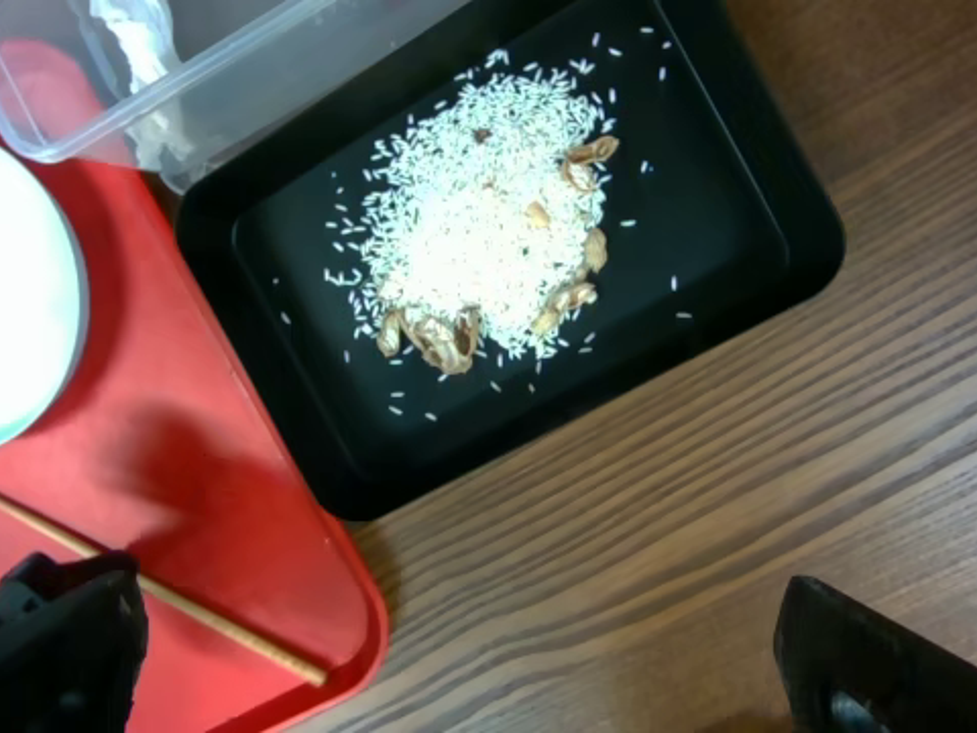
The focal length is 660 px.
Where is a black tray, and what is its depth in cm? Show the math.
Position in the image: (739, 227)
Opposite edges: (243, 361), (760, 85)
Size in pixels = √((760 - 243)² + (361 - 85)²) = 586 px
Actual size ≈ 27.3 cm
Distance = focal length · actual size / size in pixels = 660 · 27.3 / 586 = 30.7 cm
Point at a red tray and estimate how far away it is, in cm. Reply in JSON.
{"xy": [151, 465], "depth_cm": 38.0}
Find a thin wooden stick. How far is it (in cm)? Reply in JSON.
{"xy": [310, 672], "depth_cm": 37.5}
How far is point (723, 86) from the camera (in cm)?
30.0
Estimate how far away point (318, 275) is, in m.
0.353
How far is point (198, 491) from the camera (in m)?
0.377
